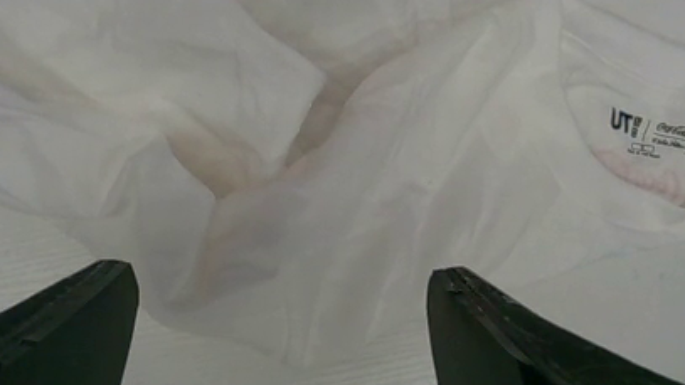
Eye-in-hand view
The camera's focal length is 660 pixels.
The white fabric at (322, 44) on the left side of the tool? (yes/no)
no
